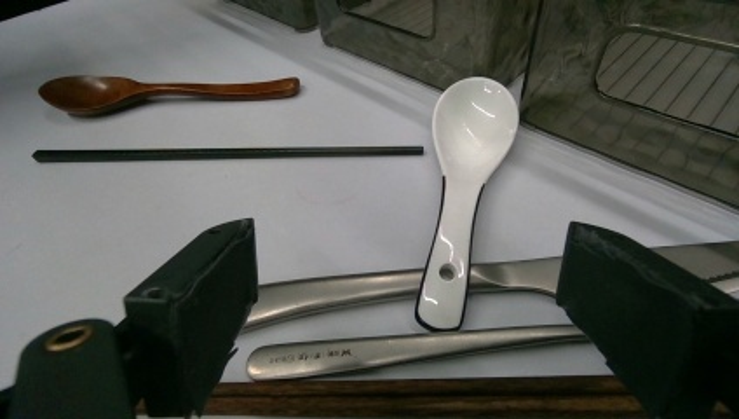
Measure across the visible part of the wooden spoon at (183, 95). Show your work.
Real span ≈ 17.6 cm
Edge pixels: (40, 95), (293, 95)
Span in the image = 293 − 40 = 253 px
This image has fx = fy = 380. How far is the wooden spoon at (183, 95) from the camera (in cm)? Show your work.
Depth = focal length × real span / span in the image = 380 × 17.6 / 253 = 26.4 cm
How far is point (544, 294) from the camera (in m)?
0.140
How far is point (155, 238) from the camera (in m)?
0.182
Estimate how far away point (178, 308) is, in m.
0.057
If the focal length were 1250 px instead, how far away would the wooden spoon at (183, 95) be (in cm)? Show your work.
Depth = focal length × real span / span in the image = 1250 × 17.6 / 253 = 87.0 cm
